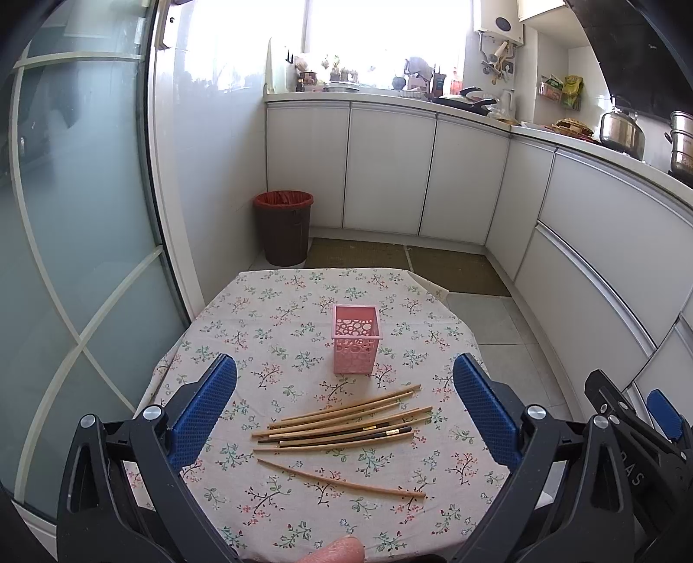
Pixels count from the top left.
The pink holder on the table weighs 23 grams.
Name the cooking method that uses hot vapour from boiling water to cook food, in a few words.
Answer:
Steaming
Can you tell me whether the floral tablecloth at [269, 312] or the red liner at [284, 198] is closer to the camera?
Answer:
floral tablecloth
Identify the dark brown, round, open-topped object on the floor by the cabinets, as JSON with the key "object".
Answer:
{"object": "trash can"}
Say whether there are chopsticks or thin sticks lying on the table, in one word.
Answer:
Yes
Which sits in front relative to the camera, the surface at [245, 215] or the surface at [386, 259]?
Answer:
surface at [245, 215]
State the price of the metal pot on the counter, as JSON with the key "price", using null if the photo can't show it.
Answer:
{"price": null}
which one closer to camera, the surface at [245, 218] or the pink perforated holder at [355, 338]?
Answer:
pink perforated holder at [355, 338]
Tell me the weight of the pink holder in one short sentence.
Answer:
The pink holder weighs 23 grams.
